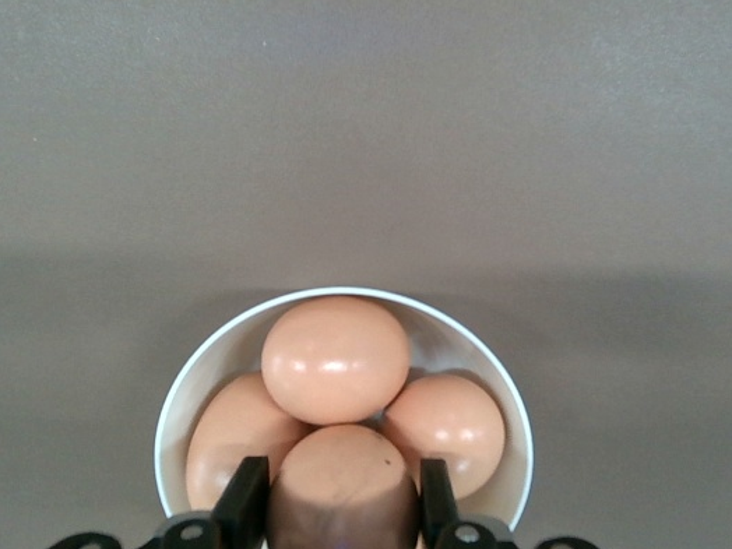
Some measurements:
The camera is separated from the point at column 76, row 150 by 19 cm.
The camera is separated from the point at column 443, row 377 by 18 cm.
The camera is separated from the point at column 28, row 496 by 22 cm.
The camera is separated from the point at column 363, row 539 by 13 cm.
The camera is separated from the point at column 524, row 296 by 20 cm.
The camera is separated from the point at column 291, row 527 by 13 cm.
